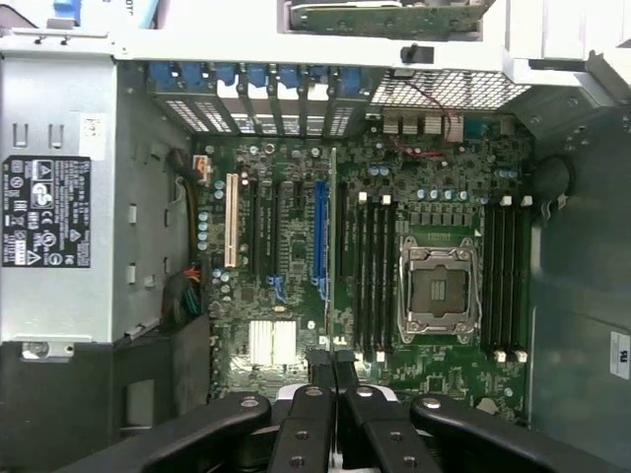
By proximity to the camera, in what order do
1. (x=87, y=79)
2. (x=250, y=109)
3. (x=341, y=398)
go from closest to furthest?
1. (x=341, y=398)
2. (x=87, y=79)
3. (x=250, y=109)

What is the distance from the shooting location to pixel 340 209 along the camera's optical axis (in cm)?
37.1

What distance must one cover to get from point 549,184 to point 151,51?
33.8 centimetres

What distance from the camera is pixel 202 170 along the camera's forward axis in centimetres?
34.0

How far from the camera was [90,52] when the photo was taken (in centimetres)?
21.6

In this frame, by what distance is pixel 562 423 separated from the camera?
1.063 feet

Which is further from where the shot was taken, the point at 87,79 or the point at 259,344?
the point at 259,344

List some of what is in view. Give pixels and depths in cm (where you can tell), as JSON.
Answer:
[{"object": "ram", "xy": [331, 247]}, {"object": "motherboard", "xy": [286, 295], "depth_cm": 37.1}]

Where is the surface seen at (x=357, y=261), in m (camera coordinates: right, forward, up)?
(0.040, 0.368, -0.019)

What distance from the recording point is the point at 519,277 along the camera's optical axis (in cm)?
37.4

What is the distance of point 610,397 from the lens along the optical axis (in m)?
0.272

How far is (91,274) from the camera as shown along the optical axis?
0.729ft

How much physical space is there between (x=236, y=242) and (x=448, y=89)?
0.719ft

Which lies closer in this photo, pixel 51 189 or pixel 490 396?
pixel 51 189

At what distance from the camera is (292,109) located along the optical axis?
0.950ft

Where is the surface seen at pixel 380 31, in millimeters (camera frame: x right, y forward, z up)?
(58, 344, 188)

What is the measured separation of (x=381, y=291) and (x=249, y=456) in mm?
289

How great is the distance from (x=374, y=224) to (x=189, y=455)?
307mm
